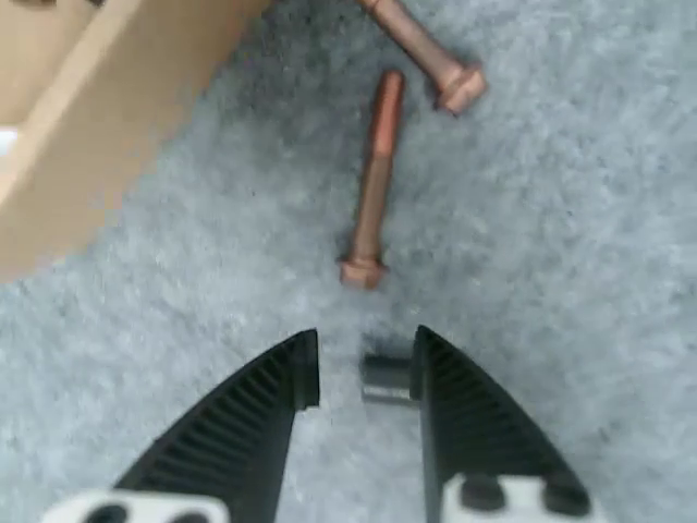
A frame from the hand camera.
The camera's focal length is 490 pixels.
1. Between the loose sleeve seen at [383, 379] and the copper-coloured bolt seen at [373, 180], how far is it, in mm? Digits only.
74
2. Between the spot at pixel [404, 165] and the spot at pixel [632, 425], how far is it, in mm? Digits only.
138
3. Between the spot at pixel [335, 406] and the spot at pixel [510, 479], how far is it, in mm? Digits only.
134
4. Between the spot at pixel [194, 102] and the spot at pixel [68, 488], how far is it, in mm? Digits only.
185
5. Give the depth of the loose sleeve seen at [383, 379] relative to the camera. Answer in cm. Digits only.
18.5
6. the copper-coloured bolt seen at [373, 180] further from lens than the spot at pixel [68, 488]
No.
